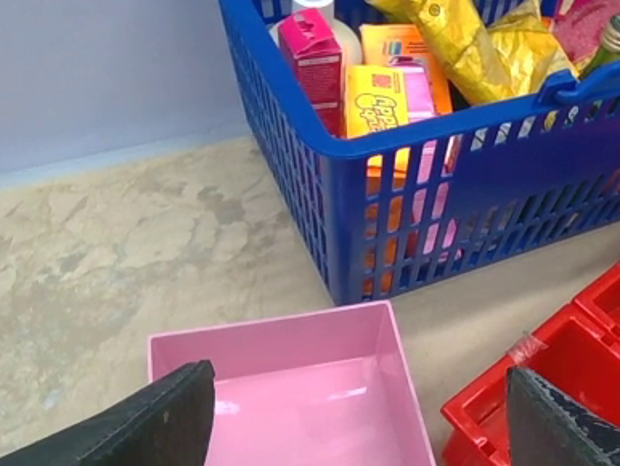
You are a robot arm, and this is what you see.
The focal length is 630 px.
larger camera distance the point at [376, 163] or the point at [65, 55] = The point at [65, 55]
the point at [397, 212] camera depth = 15.0 inches
the point at [619, 357] distance from viewpoint = 14.2 inches
nearer to lens (the point at [432, 336] / the point at [97, 445]) = The point at [97, 445]
the point at [63, 286] range from camera = 19.4 inches
point-to-point distance the point at [397, 212]–the point at [432, 336] = 5.0 inches
